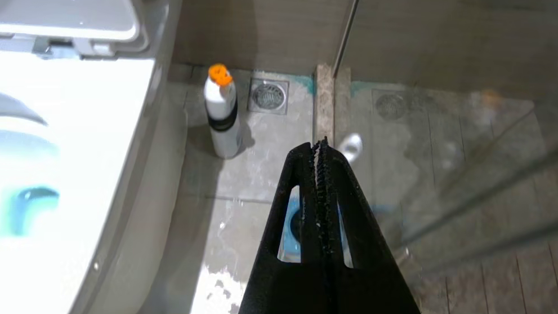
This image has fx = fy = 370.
For a time-of-flight sensor at the lens, would the orange cap located at (221, 76) or the floor drain located at (268, 90) return its echo earlier? Answer the floor drain located at (268, 90) or the orange cap located at (221, 76). the orange cap
To stretch a string straight from the camera to one object, which needs the shorter string, the orange cap located at (221, 76) or the floor drain located at (268, 90)? the orange cap
